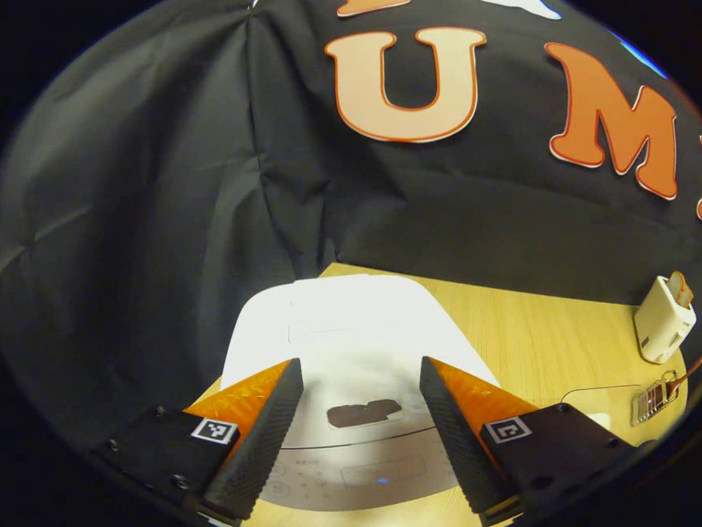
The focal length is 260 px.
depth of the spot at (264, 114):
0.383 m
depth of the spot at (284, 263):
0.551 m
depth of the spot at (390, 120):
0.280 m
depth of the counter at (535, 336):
0.305 m
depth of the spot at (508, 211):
0.266 m
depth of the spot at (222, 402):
0.095 m
